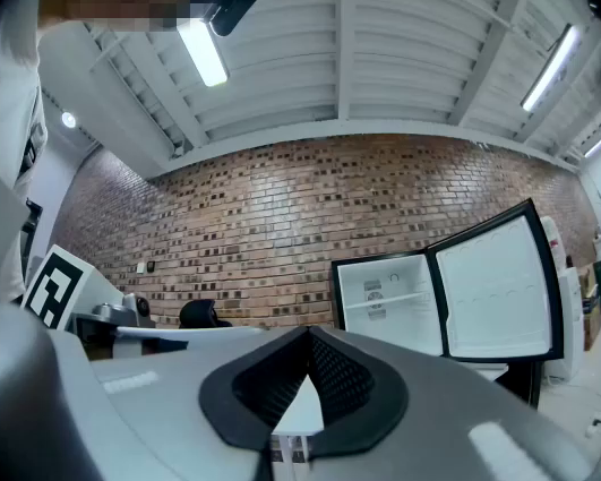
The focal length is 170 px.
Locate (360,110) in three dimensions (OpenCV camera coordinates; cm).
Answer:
(65.0, -145.4, 157.1)

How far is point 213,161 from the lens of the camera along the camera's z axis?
1.470 m

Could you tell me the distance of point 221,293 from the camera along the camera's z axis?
1.024 metres

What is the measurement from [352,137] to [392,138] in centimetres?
38.4

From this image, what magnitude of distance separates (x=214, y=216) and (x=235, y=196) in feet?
0.747

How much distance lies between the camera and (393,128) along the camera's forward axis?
1.386m

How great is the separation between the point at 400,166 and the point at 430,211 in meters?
0.443

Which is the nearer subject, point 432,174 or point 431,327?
point 431,327

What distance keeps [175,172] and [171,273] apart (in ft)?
3.540

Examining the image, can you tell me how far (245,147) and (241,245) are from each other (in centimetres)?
98.2

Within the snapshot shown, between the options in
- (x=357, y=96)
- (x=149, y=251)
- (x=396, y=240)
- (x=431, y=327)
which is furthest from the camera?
(x=357, y=96)

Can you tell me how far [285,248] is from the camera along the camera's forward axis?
1.080 meters

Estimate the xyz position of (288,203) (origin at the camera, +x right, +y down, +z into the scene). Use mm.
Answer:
(-89, -266, 1196)

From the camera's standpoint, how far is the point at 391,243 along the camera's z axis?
101.0cm

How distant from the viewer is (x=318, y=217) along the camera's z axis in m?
1.130

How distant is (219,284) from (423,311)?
115.3cm

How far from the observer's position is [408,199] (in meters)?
1.104

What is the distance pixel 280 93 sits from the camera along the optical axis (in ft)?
4.515

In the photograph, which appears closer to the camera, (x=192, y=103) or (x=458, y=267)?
(x=458, y=267)

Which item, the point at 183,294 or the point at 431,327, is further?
the point at 183,294

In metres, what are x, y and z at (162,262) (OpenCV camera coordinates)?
(-1.105, 0.166, 1.159)

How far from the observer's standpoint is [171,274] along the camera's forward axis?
1112 millimetres

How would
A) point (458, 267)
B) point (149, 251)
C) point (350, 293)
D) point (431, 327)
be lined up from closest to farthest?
point (458, 267)
point (431, 327)
point (350, 293)
point (149, 251)
